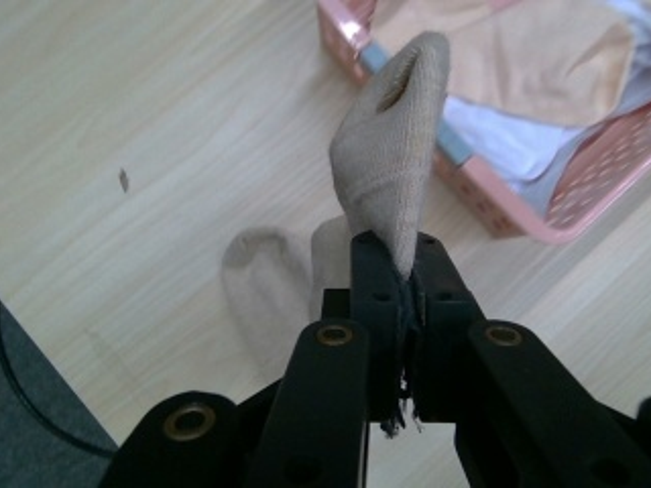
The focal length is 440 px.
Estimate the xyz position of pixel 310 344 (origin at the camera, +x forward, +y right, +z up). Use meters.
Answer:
(0.071, -0.002, -0.016)

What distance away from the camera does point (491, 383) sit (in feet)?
0.209

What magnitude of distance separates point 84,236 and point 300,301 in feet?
0.498

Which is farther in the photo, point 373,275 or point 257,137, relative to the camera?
point 257,137

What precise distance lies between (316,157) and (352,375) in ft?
0.846

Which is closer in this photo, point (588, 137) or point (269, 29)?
point (588, 137)

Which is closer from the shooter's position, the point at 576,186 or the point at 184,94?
the point at 576,186

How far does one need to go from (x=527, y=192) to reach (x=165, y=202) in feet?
0.805

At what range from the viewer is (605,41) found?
277 mm

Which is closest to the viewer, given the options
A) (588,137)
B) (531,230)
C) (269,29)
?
(531,230)

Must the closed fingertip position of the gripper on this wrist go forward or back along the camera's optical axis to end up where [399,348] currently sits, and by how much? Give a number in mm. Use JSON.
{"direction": "back", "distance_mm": 30}

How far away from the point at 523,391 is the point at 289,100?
0.939ft

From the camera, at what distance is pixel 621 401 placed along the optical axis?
0.951 feet

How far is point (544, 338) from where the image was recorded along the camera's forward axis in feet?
0.967

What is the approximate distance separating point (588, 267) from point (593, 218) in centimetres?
9.9

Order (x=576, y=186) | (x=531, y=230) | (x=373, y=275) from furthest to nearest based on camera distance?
(x=576, y=186), (x=531, y=230), (x=373, y=275)

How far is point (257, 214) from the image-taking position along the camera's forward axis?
0.306 m

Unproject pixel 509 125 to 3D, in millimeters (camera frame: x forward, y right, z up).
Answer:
(294, 126, 82)

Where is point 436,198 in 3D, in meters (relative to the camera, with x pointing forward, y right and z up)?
(0.304, 0.078, 0.032)

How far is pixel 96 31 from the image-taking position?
32.1 centimetres

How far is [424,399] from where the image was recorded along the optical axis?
0.081 m

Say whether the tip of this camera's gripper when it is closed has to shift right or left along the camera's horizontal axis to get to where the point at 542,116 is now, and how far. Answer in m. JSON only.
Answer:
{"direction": "right", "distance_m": 0.129}

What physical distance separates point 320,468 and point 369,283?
1.69 inches

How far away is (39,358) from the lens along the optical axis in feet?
3.029

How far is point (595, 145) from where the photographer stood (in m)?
0.297

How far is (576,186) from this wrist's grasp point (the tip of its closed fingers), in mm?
217

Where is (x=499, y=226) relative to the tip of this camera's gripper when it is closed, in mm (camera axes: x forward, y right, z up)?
(164, 95, 19)
